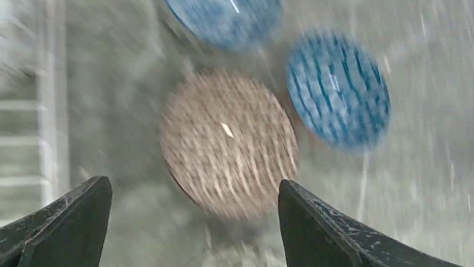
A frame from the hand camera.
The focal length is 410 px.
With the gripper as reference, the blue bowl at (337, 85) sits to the right.
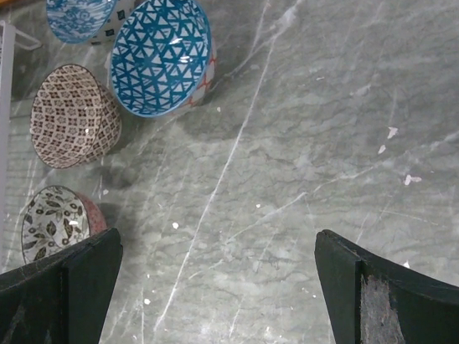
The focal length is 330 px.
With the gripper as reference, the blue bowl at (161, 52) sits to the left.
